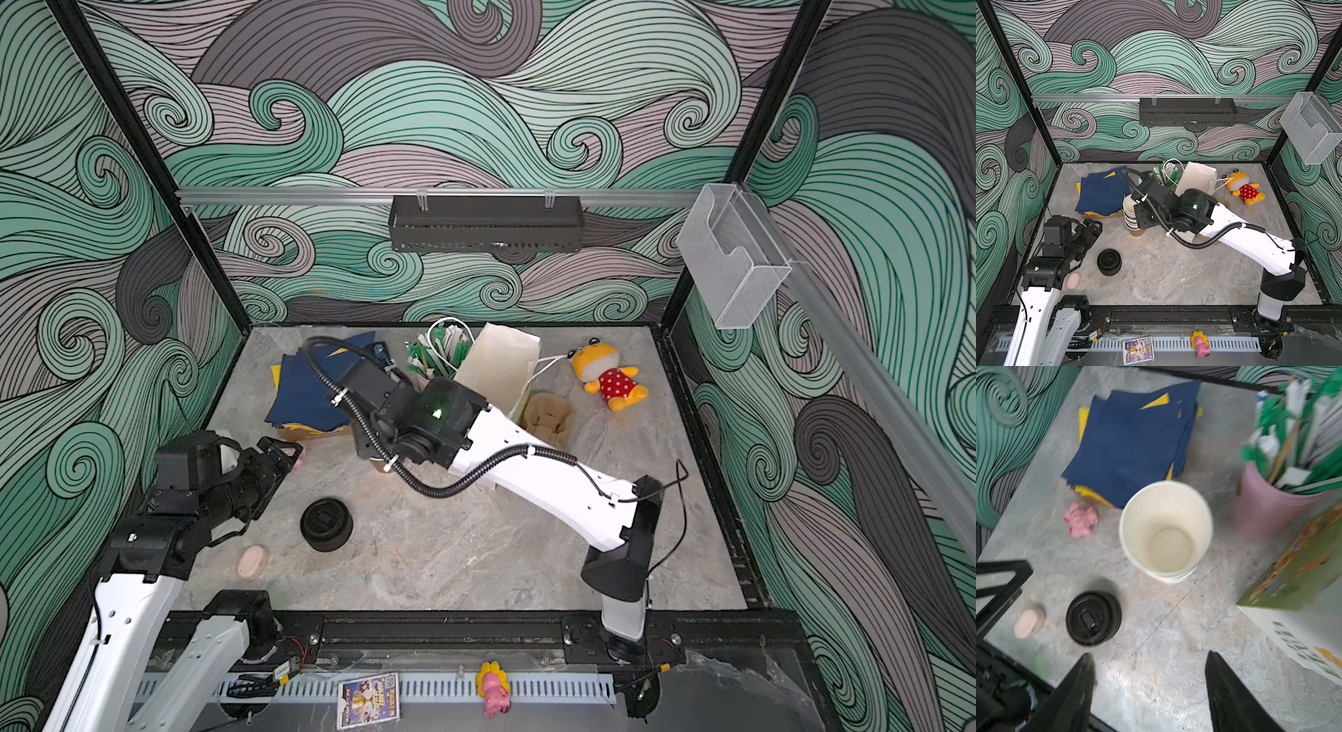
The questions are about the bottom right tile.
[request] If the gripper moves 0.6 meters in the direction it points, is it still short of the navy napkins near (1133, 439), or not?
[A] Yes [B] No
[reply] [B]
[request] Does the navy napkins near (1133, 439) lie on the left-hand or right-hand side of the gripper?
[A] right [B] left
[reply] [B]
